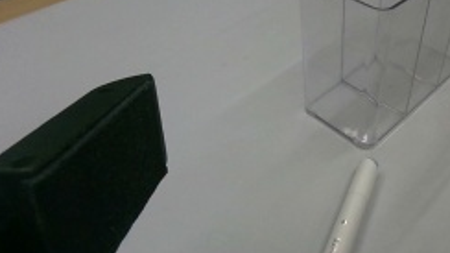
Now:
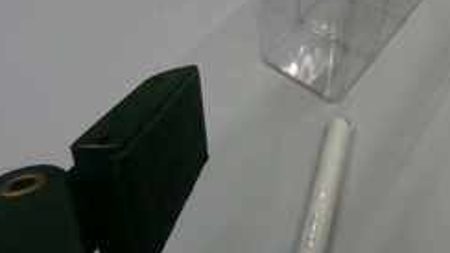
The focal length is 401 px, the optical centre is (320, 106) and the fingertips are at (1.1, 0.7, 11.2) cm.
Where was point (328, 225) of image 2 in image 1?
[349, 250]
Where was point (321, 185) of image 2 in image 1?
[346, 213]
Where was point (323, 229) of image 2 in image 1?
[344, 252]
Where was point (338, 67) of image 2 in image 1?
[371, 119]
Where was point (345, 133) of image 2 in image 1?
[373, 172]
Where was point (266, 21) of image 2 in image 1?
[311, 76]
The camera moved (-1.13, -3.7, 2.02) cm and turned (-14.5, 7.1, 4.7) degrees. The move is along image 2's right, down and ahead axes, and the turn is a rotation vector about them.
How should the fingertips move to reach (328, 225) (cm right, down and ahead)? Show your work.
In image 1: (349, 250)
Lens distortion: small
With the camera's turn undone = (349, 250) rotated by (14.5, -7.1, -4.7) degrees = (306, 142)
Parallax in y = 142 - 225 = -83 px
Pixels from centre = 142 - 106 = 36 px
Depth = (focal length * move down - pixels from centre * move ahead) / parallax = (401 * (-3.7) - 36 * 2.02) / (-83) = (-1483.7 - 72.72) / (-83) = -1556.42 / (-83) = 18.8 cm
Right of the camera = (x - centre x) * depth / focal length = (328 - 320) * 18.8 / 401 = 0.4 cm
Down from the camera = (y - centre y) * depth / focal length = (225 - 106) * 18.8 / 401 = 5.6 cm
Offset = (right, down, depth) - fingertips = (0.4, 5.6, 18.8) - (1.1, 0.7, 11.2) = (-0.7, 4.9, 7.6) cm
Would the fingertips close on that exact spot? no
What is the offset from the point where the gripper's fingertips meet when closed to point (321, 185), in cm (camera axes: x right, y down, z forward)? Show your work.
In image 1: (346, 213)
Lens distortion: small
With the camera's turn undone = (346, 213) rotated by (14.5, -7.1, -4.7) degrees = (300, 109)
Parallax in y = 109 - 185 = -76 px
Pixels from centre = 109 - 106 = 3 px
Depth = (focal length * move down - pixels from centre * move ahead) / parallax = (401 * (-3.7) - 3 * 2.02) / (-76) = (-1483.7 - 6.06) / (-76) = -1489.76 / (-76) = 19.6 cm
Right of the camera = (x - centre x) * depth / focal length = (321 - 320) * 19.6 / 401 = 0.0 cm
Down from the camera = (y - centre y) * depth / focal length = (185 - 106) * 19.6 / 401 = 3.9 cm
Offset = (right, down, depth) - fingertips = (0.0, 3.9, 19.6) - (1.1, 0.7, 11.2) = (-1.1, 3.2, 8.4) cm
Would the fingertips close on that exact spot? no
